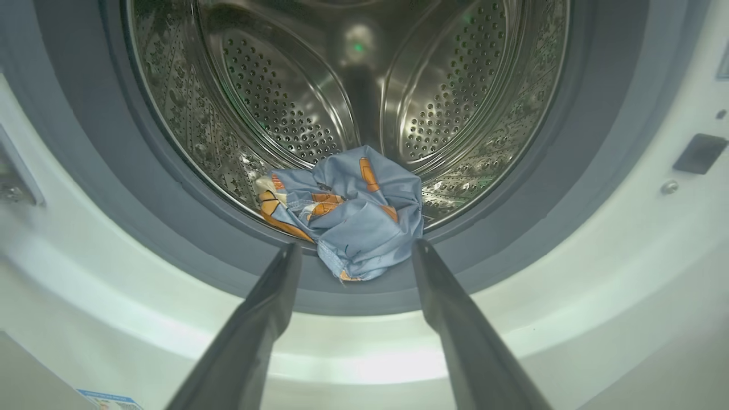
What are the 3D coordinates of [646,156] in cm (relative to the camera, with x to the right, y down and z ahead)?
(15.4, -2.2, 14.3)

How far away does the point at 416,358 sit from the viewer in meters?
0.242

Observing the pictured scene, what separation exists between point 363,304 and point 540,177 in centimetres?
16.0

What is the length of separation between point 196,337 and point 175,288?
55 millimetres

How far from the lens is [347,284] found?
22.5 cm

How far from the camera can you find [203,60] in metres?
0.427

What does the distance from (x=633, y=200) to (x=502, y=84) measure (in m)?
0.343

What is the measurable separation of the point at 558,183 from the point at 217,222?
0.793 ft

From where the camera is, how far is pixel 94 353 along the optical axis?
22.5cm

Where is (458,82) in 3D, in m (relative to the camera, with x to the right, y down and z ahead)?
(0.156, -0.187, 0.453)

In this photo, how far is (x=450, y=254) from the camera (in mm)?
224

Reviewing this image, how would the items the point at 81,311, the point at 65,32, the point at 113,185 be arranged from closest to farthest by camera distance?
the point at 65,32, the point at 113,185, the point at 81,311

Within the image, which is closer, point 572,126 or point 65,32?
point 65,32

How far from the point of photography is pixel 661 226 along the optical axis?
16.5cm

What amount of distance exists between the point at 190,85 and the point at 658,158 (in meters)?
0.502

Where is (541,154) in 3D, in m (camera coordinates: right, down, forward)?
(0.130, -0.031, 0.200)

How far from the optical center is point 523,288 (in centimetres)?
20.3

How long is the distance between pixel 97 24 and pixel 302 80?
32.9 cm

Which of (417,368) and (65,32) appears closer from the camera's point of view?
(65,32)

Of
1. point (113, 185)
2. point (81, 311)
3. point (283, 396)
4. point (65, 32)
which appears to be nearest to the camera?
point (65, 32)

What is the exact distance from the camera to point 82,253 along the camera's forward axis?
7.17 inches

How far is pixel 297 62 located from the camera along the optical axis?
429mm

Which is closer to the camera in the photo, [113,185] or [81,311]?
[113,185]
